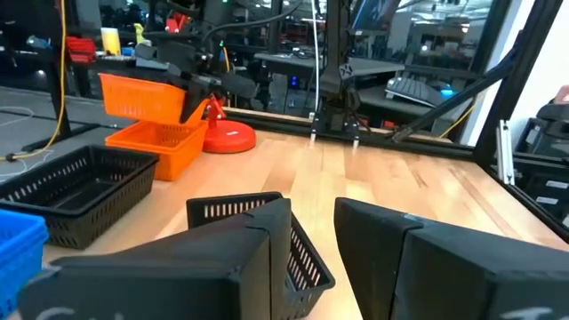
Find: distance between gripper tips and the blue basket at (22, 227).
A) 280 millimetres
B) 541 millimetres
A)
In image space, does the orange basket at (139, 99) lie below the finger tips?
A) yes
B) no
B)
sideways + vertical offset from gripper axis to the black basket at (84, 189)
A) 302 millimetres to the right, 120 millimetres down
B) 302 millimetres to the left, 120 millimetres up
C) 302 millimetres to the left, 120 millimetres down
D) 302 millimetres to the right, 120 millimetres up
C)
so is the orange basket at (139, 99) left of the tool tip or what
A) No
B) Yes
B)
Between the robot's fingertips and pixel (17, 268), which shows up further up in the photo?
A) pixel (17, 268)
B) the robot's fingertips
B)
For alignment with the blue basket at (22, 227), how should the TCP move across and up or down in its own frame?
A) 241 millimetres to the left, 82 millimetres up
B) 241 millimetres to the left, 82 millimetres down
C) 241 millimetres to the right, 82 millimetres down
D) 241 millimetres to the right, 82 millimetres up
B)
